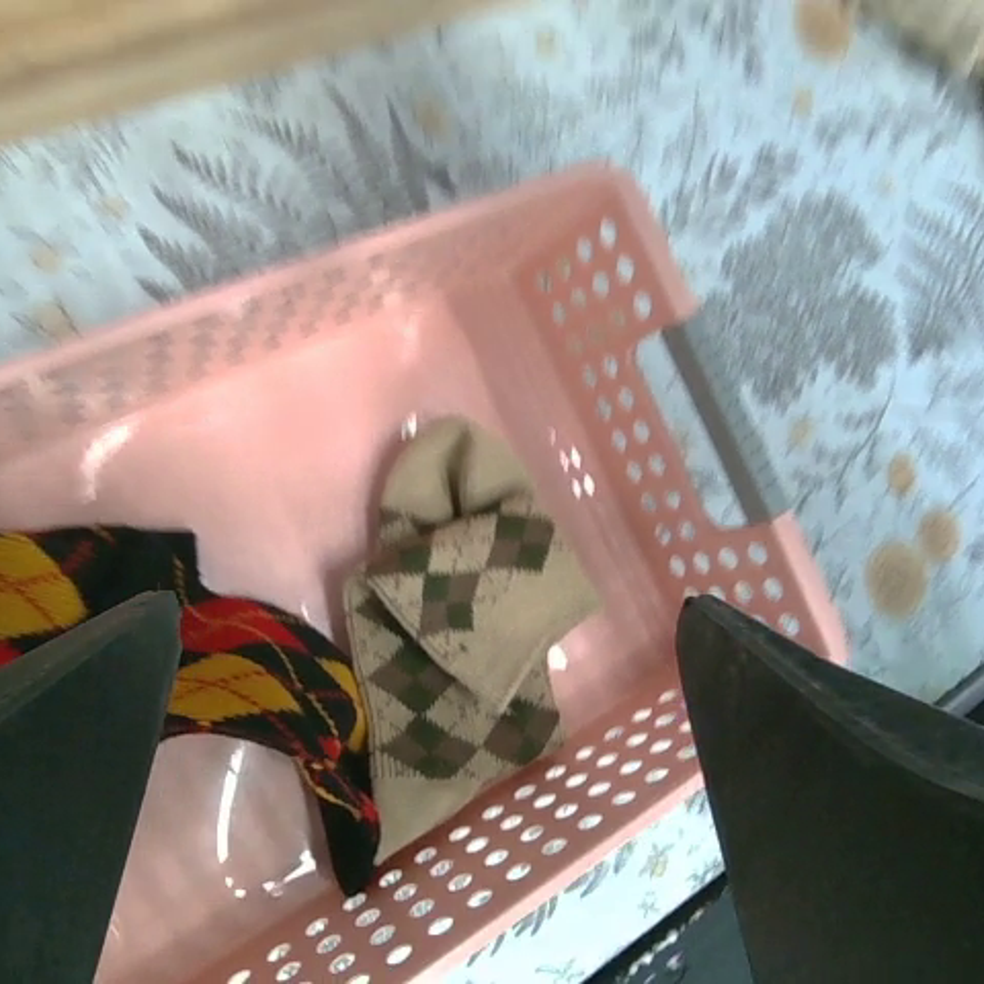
**Which side should I shove the argyle sock @ 267,691 from, right or left, so it slides out of the frame across the more distant side edge?**
left

**If you stood where the camera is, facing the same way, which way, left or right, would you turn your head to look straight at the argyle sock @ 267,691?**
left

